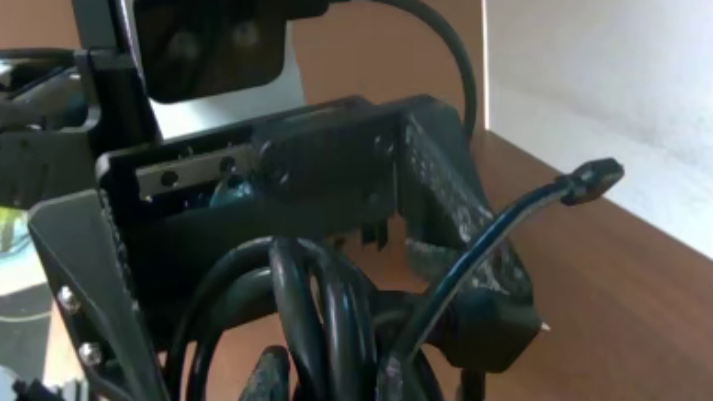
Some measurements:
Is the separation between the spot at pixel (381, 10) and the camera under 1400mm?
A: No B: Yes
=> B: Yes
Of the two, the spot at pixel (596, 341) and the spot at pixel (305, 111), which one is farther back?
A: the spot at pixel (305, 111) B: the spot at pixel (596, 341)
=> B: the spot at pixel (596, 341)
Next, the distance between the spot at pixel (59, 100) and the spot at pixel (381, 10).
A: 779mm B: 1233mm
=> A: 779mm
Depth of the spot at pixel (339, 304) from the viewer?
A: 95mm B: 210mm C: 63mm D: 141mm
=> A: 95mm
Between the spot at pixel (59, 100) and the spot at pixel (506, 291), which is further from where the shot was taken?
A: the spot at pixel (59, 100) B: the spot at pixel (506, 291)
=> A: the spot at pixel (59, 100)
